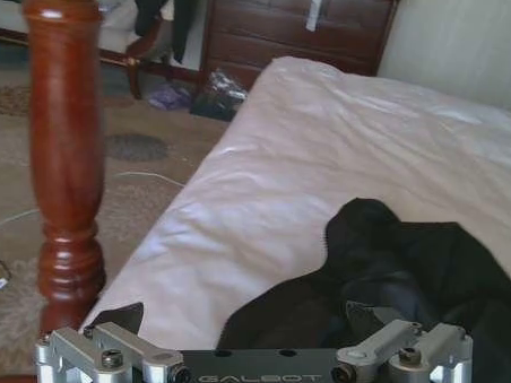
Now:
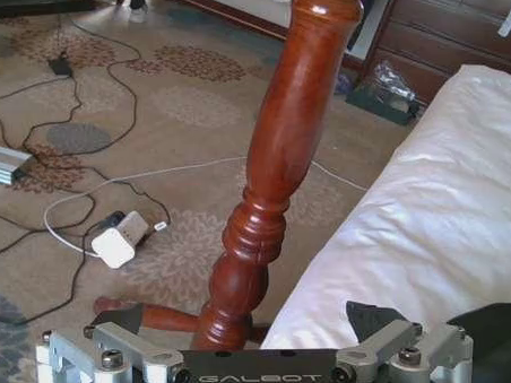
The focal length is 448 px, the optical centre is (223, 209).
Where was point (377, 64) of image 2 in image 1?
[211, 73]
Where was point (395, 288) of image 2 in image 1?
[183, 294]
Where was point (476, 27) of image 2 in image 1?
[287, 26]
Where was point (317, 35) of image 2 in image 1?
[57, 42]
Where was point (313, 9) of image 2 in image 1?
[44, 14]
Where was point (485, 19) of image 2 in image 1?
[292, 18]
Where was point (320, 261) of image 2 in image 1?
[113, 284]
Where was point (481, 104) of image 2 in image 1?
[286, 90]
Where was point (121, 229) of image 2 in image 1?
out of view
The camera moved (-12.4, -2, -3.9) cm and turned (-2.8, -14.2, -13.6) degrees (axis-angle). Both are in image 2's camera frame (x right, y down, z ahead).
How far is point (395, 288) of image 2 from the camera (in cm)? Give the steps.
Match in image 1: (183, 294)
Lens distortion: small
Without the rotation = (183, 294) rotated by (2.8, 14.2, 13.6) degrees = (277, 273)
Disparity in x = 277 - 395 = -118 px
Pixels from centre = 277 - 223 = 54 px
Depth = (focal length * move right - pixels from centre * move ahead) / disparity = (448 * (-12.4) - 54 * (-3.9)) / (-118) = (-5555.2 - (-210.6)) / (-118) = -5344.6 / (-118) = 45.3 cm
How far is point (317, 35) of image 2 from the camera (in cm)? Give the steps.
Match in image 1: (57, 42)
Lens distortion: small
Without the rotation = (57, 42) rotated by (2.8, 14.2, 13.6) degrees = (216, 4)
Disparity in x = 216 - 317 = -101 px
Pixels from centre = 216 - 223 = -7 px
Depth = (focal length * move right - pixels from centre * move ahead) / disparity = (448 * (-12.4) - (-7) * (-3.9)) / (-101) = (-5555.2 - 27.3) / (-101) = -5582.5 / (-101) = 55.3 cm
